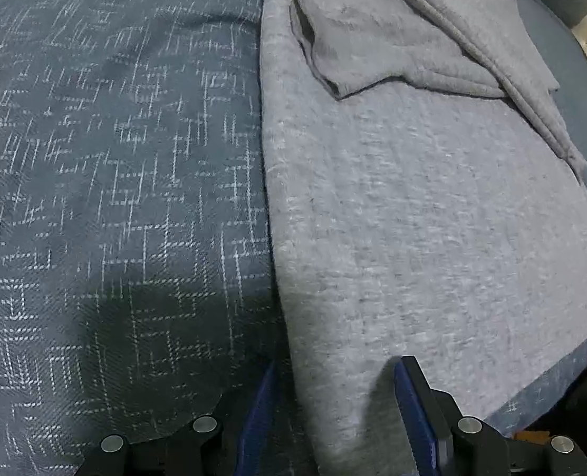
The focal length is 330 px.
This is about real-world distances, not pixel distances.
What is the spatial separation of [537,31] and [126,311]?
917 millimetres

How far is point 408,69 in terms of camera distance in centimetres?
20.4

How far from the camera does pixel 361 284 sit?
5.52 inches

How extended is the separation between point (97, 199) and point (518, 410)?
281mm

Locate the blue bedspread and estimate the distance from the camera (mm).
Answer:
(70,179), 108 mm

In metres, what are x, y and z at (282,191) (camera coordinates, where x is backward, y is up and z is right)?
(-0.138, 0.020, -0.005)

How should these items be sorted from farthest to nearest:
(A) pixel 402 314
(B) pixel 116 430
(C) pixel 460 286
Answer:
1. (C) pixel 460 286
2. (A) pixel 402 314
3. (B) pixel 116 430

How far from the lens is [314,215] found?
14.2cm

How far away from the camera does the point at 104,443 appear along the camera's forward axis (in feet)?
0.210

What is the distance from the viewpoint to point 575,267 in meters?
0.249

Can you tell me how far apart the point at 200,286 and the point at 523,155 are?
30.9 cm

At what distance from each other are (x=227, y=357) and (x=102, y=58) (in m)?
0.160

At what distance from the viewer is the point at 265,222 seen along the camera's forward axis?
0.446ft

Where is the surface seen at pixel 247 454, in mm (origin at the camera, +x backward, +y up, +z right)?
(-69, -54, -13)

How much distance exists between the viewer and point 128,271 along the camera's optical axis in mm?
110

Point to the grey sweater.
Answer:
[414, 232]

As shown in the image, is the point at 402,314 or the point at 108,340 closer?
the point at 108,340

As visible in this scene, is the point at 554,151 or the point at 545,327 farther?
the point at 554,151

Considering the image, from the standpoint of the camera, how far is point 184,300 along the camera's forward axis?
0.116 metres
